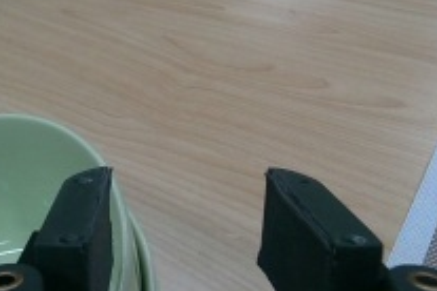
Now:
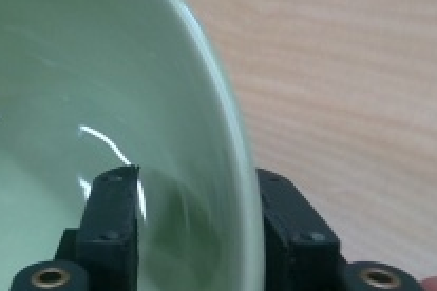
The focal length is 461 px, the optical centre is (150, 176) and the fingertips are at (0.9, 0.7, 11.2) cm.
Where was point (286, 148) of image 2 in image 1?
[195, 200]
